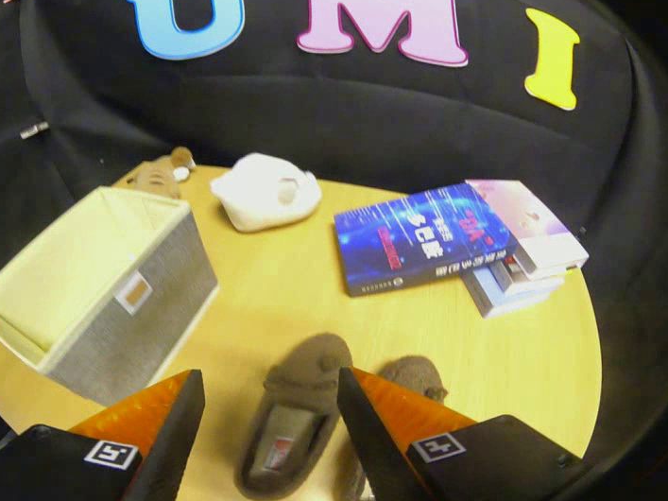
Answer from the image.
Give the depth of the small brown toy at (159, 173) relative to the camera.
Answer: 0.609 meters, roughly.
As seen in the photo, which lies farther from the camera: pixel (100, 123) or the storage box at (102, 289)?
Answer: Pixel (100, 123) is more distant.
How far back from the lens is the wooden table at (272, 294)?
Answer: Roughly 0.444 meters.
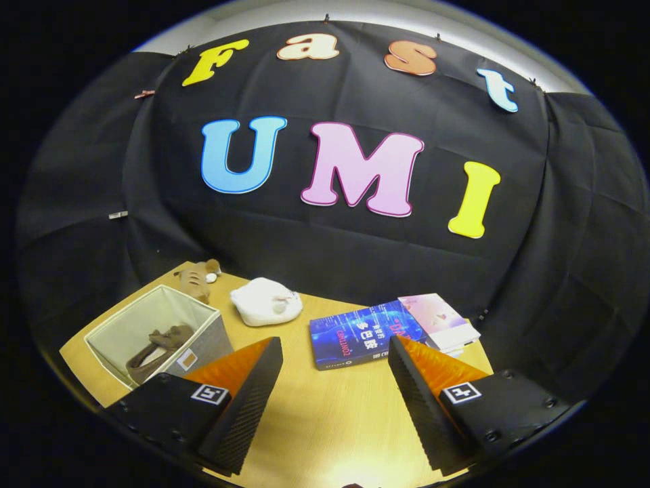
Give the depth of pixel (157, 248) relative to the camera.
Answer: 0.851 meters, roughly.
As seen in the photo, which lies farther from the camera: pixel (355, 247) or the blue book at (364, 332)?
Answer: Pixel (355, 247) is more distant.
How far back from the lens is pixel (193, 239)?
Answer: Roughly 0.855 meters.
